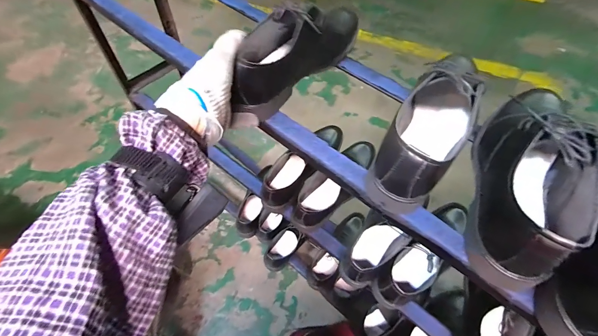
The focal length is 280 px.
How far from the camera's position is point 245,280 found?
0.96m

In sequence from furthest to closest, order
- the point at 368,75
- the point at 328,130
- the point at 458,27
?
the point at 458,27
the point at 328,130
the point at 368,75

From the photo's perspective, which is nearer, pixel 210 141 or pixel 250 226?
pixel 210 141

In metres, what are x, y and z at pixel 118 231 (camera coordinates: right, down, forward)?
(-0.129, 0.045, 0.204)

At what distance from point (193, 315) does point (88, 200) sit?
0.86m

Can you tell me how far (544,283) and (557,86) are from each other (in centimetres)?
176.8

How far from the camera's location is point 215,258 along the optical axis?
1.00 metres

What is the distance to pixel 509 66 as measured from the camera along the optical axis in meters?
1.68

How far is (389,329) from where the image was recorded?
2.463ft

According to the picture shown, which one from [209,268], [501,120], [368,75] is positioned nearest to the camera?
[501,120]

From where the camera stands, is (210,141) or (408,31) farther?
(408,31)

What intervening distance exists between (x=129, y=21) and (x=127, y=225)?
470 mm

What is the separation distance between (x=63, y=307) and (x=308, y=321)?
84.5 centimetres

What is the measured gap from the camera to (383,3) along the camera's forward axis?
2017 millimetres

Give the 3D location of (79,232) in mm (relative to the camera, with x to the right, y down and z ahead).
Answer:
(-145, 43, 189)

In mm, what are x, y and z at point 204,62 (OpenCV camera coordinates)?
(-102, -114, 308)

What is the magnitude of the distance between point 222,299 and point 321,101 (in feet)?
3.22

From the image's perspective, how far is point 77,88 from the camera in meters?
1.43

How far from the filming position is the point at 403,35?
1857mm

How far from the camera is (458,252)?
1.020 feet

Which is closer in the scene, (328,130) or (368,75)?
(368,75)

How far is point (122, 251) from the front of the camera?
0.673ft

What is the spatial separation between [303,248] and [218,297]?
32.2 centimetres
